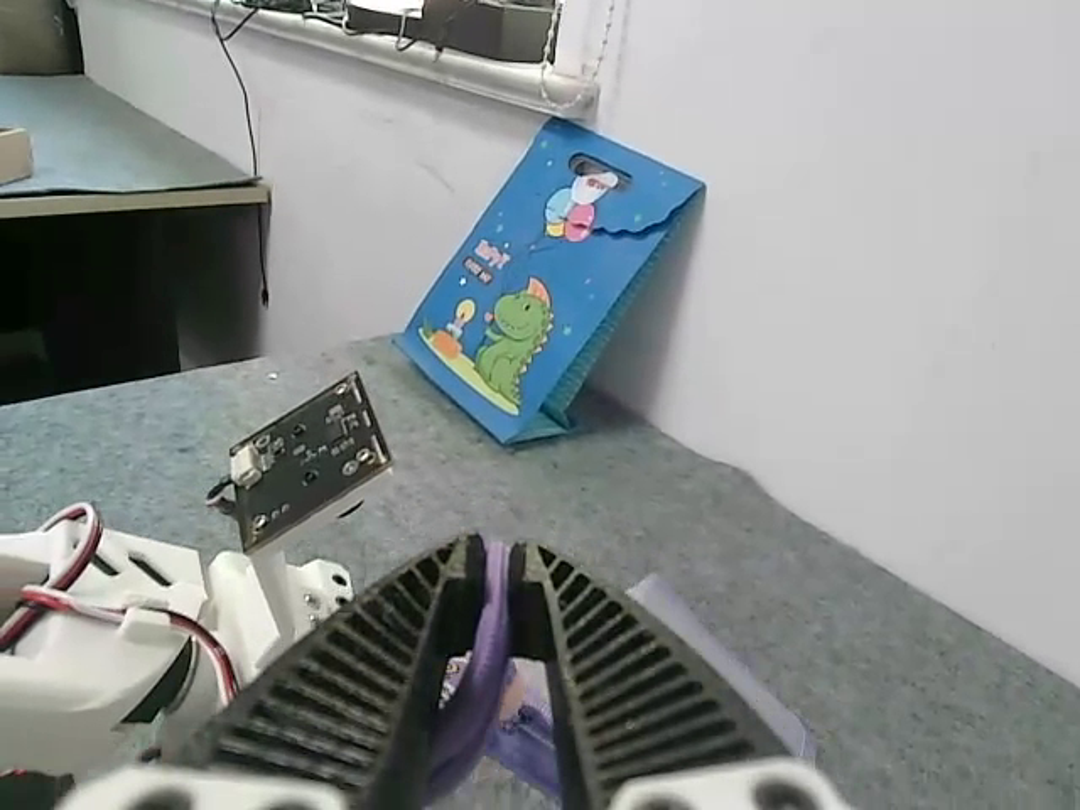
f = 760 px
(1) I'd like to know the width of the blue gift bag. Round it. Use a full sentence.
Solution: The real width of the blue gift bag is roughly 29 cm.
